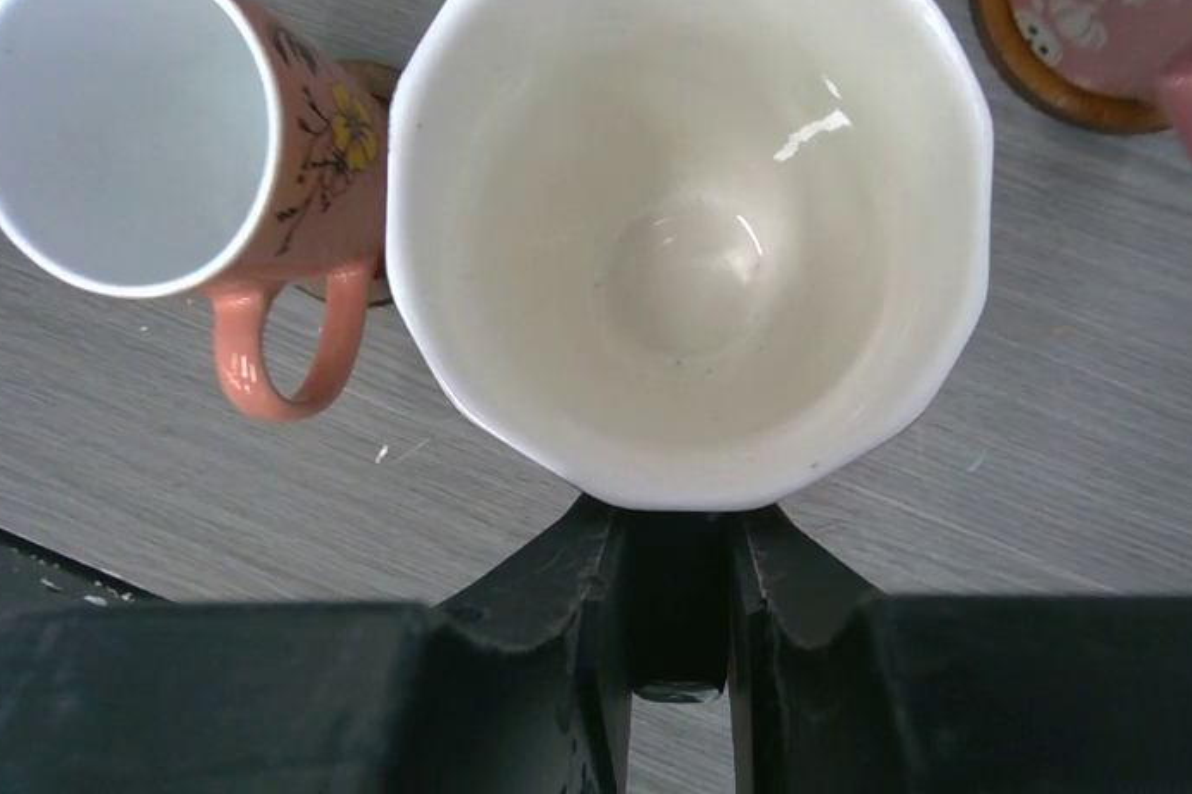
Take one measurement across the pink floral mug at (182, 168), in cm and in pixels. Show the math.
Physical size ≈ 7.9 cm
Endpoints: (94, 292), (285, 26)
Apparent size = √((285 − 94)² + (292 − 26)²) = 327 px
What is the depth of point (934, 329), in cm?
9.8
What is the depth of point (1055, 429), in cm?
26.3
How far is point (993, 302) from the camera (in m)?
0.26
